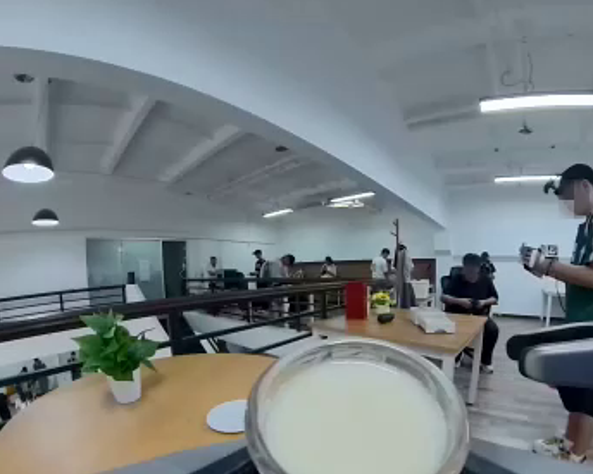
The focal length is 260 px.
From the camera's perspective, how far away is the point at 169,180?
20.980 feet

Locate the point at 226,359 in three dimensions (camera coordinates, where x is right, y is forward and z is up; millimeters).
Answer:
(-318, 1041, -510)

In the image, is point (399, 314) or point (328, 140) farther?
point (328, 140)

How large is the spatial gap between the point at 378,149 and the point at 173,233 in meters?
5.524

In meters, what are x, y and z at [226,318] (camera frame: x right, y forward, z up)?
(-1.536, 5.414, -1.672)

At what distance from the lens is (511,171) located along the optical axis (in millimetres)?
4489

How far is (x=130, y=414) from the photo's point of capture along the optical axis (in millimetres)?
572

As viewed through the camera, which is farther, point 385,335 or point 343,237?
point 343,237

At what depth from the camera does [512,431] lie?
110.4cm

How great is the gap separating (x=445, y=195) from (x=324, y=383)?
6.722m

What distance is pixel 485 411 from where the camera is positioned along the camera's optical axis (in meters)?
1.438

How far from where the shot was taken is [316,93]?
2416mm

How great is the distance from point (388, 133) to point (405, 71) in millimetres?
863

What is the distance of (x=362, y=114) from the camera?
308.6 centimetres

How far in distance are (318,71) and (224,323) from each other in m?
4.663

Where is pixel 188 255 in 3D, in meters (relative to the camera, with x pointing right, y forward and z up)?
(-2.899, 7.022, -0.426)

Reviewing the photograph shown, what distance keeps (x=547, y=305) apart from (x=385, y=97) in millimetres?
5052

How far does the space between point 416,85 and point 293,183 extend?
399.1cm

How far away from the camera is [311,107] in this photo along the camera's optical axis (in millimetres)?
2316

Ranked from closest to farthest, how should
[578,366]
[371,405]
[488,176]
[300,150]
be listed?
[371,405], [578,366], [300,150], [488,176]

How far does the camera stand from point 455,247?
5.408 meters

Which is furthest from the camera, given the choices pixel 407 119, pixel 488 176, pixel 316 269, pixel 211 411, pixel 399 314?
pixel 316 269
